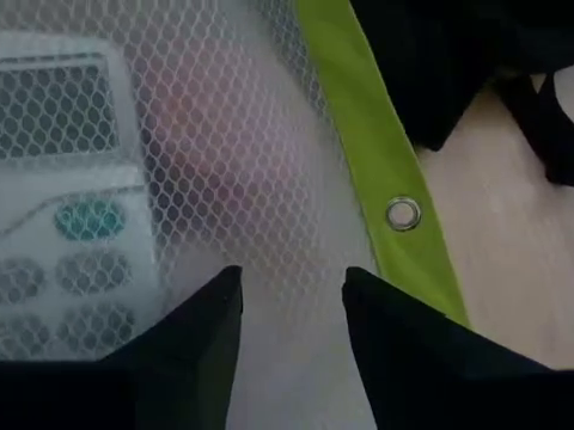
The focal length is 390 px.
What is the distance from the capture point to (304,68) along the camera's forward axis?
152 mm

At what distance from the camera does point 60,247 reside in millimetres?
112

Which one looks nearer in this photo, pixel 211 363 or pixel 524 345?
pixel 211 363

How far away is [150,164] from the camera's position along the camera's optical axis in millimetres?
125

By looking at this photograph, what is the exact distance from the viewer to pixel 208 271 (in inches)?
5.13

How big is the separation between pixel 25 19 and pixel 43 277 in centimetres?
8.3

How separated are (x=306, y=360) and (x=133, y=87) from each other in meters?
0.112

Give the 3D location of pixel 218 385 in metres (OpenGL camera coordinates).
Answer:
(-0.013, -0.032, -0.071)

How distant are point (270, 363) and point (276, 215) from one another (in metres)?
0.052

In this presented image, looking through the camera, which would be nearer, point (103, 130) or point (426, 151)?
point (103, 130)

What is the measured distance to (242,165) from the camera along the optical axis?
0.449ft

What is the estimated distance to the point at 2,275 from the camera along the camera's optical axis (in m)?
0.106

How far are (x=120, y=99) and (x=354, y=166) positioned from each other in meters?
0.089

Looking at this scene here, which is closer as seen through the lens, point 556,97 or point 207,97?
point 207,97

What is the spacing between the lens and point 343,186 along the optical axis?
0.154 m

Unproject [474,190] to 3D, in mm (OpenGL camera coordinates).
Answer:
(96, 13, -209)

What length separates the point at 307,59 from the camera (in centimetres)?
15.3

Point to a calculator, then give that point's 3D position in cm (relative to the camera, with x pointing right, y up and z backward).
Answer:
[1,239], at (-8.4, -0.7, -10.6)
